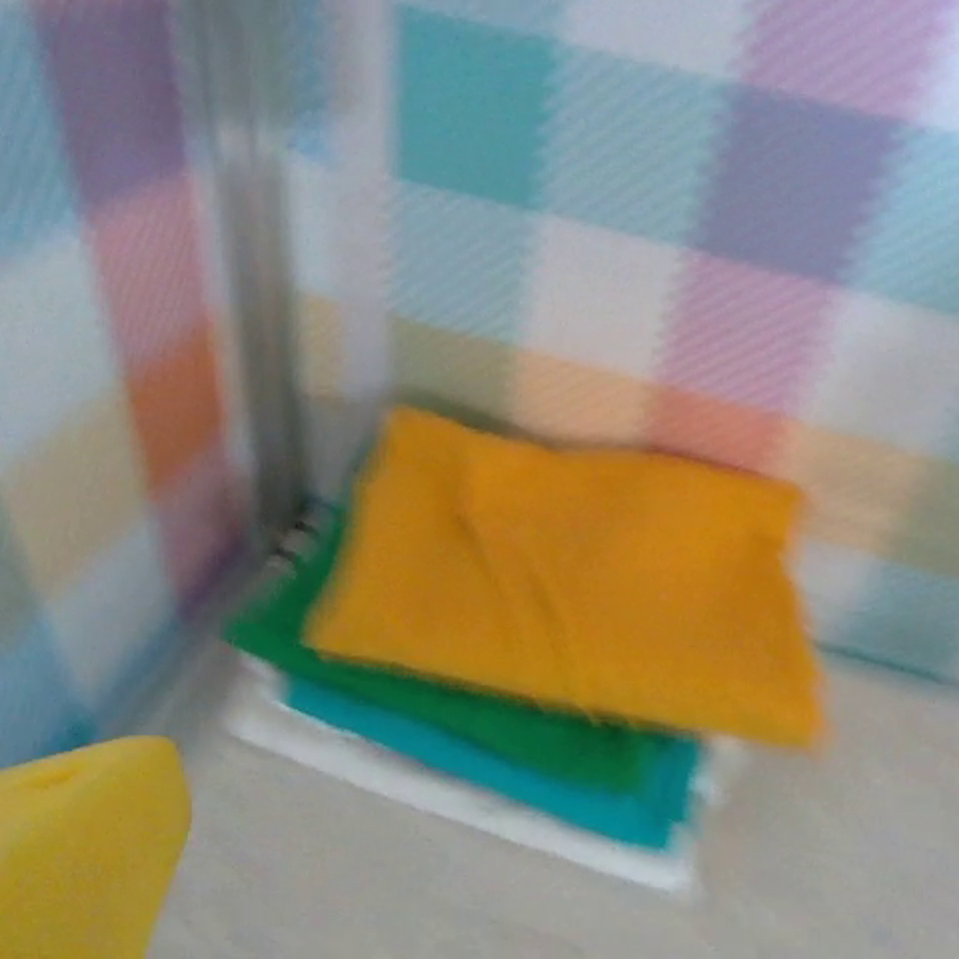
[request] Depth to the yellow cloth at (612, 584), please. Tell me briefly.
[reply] Somewhere near 43.9 centimetres.
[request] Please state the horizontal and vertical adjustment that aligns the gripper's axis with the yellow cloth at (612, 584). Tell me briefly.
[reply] Move 2.3 centimetres to the right and 17.1 centimetres down.
